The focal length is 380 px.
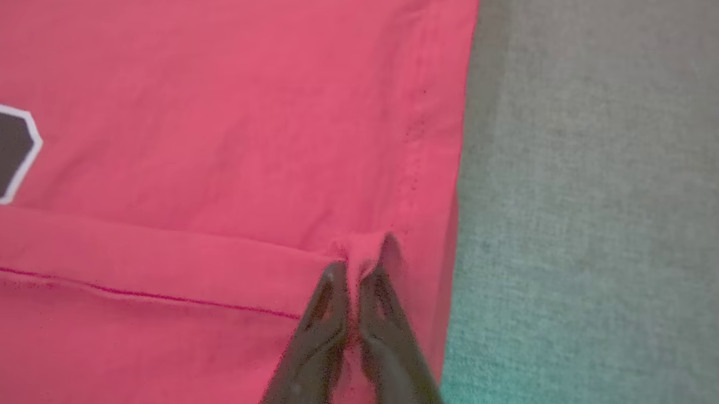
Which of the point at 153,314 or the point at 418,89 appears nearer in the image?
the point at 153,314

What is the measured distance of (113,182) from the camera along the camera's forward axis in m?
0.126

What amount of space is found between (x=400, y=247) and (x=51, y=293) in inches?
4.26

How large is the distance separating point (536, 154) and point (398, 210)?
0.062m

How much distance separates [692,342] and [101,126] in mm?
215

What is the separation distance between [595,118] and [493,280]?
0.080m

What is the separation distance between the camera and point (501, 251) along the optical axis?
12.9cm

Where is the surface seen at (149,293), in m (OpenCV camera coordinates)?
(-0.062, 0.027, 0.108)

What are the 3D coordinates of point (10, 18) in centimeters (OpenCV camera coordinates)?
(-14.9, -7.9, 15.9)

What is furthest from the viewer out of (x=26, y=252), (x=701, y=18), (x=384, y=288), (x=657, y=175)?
(x=701, y=18)

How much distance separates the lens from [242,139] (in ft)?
0.435

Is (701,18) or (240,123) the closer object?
(240,123)

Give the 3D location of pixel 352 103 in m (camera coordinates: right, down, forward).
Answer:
(-0.003, -0.034, 0.138)

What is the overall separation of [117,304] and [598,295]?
0.153 m

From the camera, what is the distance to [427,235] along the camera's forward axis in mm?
113

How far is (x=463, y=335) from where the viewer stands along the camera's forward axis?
118 millimetres

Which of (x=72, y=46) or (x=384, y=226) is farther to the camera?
(x=72, y=46)

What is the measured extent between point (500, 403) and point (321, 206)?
8.3cm

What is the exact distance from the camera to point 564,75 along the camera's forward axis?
6.32 inches

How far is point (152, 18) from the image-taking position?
15.7 centimetres

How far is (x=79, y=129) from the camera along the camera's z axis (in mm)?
135

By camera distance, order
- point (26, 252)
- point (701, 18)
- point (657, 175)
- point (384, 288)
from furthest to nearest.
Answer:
point (701, 18), point (657, 175), point (26, 252), point (384, 288)

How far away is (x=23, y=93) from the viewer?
142mm
